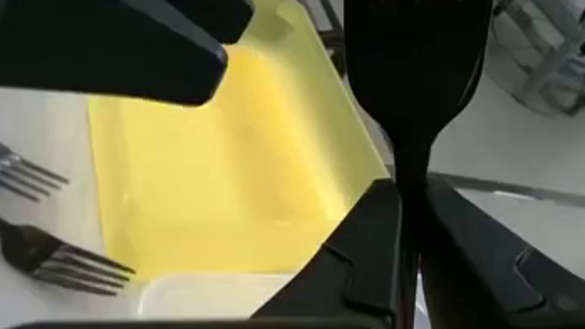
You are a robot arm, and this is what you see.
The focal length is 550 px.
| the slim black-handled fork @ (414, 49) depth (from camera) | 4 in |
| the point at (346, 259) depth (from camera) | 3 in |
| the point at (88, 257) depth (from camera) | 13 in |
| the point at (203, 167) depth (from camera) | 16 in |
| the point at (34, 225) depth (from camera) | 13 in |
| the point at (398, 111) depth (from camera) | 4 in |
